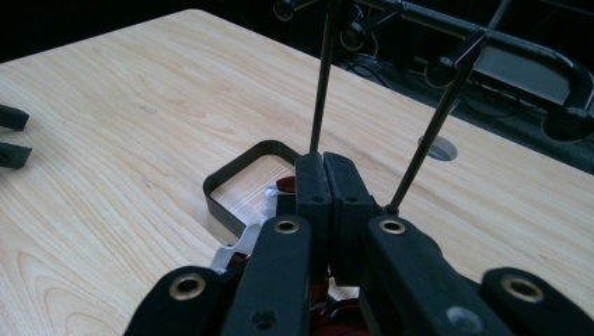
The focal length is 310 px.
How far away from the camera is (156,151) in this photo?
334mm

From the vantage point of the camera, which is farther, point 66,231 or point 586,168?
point 586,168

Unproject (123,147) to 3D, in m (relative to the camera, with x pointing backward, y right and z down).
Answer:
(-0.335, -0.191, -0.022)

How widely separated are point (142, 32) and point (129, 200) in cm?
37.7

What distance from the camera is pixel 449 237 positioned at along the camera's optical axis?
0.291 meters

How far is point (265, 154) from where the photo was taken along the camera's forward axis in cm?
32.9

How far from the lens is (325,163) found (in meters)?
0.111

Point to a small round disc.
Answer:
(437,149)

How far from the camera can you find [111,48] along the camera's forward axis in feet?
1.588

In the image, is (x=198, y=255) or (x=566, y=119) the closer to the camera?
(x=566, y=119)

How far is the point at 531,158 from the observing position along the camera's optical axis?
38.4 centimetres

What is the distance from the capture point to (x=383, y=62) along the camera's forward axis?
1.862 metres

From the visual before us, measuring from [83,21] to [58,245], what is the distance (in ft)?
3.247

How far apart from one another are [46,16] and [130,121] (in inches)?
31.53

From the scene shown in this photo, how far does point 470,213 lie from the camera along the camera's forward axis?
313mm

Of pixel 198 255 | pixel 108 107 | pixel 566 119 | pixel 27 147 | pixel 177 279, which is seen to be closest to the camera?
pixel 177 279

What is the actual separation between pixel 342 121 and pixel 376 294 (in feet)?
1.126

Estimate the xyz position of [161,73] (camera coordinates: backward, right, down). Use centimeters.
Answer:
(-44.4, -19.7, -13.8)
